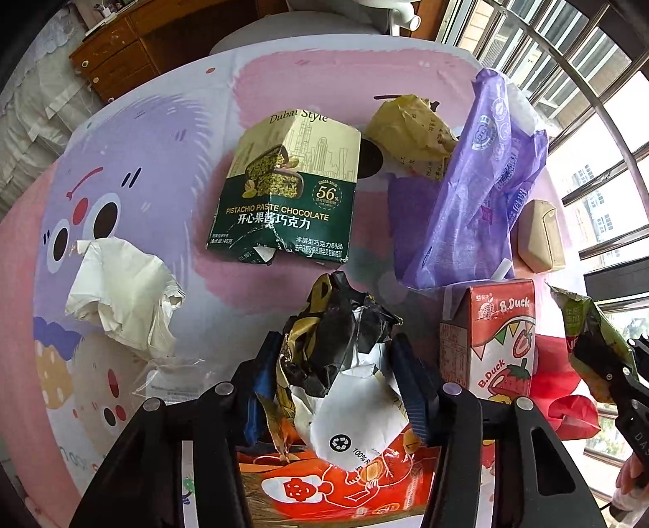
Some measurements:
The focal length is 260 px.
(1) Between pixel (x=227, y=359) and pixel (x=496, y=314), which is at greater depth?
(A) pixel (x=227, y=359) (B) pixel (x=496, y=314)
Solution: A
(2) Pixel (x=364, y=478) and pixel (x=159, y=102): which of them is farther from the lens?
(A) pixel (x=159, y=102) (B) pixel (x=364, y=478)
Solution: A
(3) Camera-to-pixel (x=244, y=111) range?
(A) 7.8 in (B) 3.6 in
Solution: A
